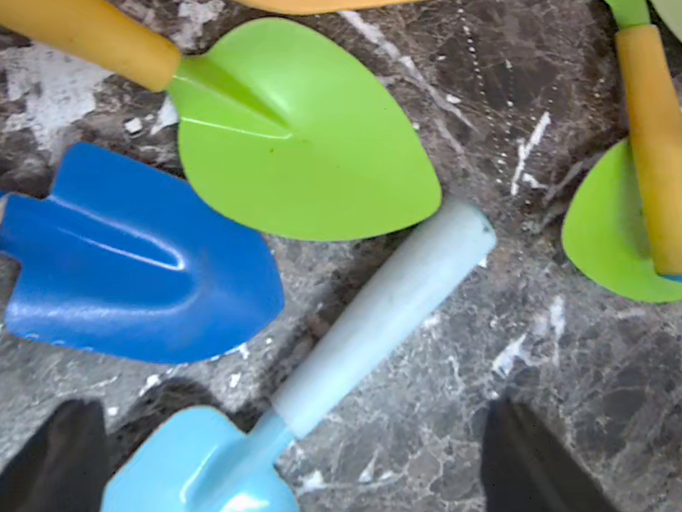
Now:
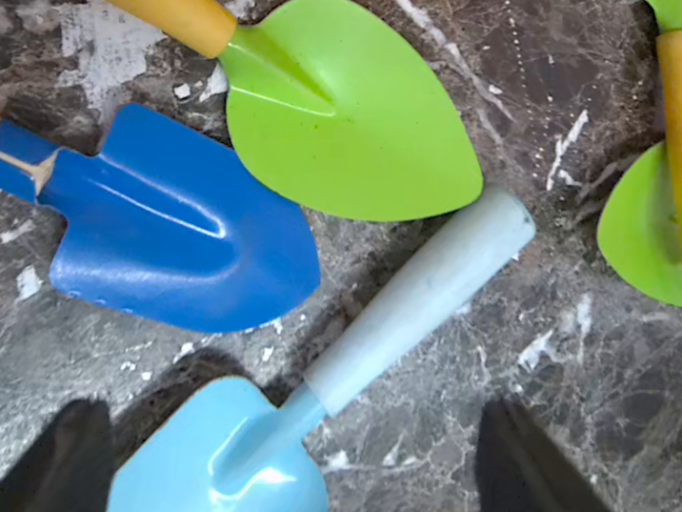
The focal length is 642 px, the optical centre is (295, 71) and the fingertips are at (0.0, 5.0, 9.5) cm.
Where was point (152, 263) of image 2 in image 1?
[111, 300]
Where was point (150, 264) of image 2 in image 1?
[108, 301]
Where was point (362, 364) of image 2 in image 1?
[330, 383]
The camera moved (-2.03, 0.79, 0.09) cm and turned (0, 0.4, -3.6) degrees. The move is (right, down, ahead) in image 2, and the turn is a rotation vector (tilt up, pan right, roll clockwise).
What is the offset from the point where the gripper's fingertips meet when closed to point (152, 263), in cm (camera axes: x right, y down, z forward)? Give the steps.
Same point in image 1: (111, 300)
Lens distortion: small
With the camera's turn undone = (111, 300) rotated by (0, -0.4, 3.6) degrees = (92, 288)
Shift in x = 92 - 152 = -60 px
Pixels from centre = 92 - 295 = -203 px
Depth = (focal length * move right - pixels from centre * move ahead) / shift = (642 * (-2.03) - (-203) * 0.09) / (-60) = (-1303.26 - (-18.27)) / (-60) = -1284.99 / (-60) = 21.4 cm
Right of the camera ≈ -4.7 cm
Down from the camera ≈ 6.0 cm
From the fingertips = (right, down, depth) - fingertips = (-4.7, 6.0, 21.4) - (0.0, 5.0, 9.5) = (-4.7, 1.0, 11.9) cm
Between the fingers? no
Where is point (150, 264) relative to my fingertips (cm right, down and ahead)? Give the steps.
Same point in image 1: (108, 301)
Lens distortion: small
With the camera's turn undone = (108, 301) rotated by (0, -0.4, 3.6) degrees = (89, 289)
Shift in x = 89 - 150 = -61 px
Pixels from centre = 89 - 295 = -206 px
Depth = (focal length * move right - pixels from centre * move ahead) / shift = (642 * (-2.03) - (-206) * 0.09) / (-61) = (-1303.26 - (-18.54)) / (-61) = -1284.72 / (-61) = 21.1 cm
Right of the camera ≈ -4.7 cm
Down from the camera ≈ 5.9 cm
From the fingertips = (right, down, depth) - fingertips = (-4.7, 5.9, 21.1) - (0.0, 5.0, 9.5) = (-4.7, 0.9, 11.6) cm
Between the fingers? no
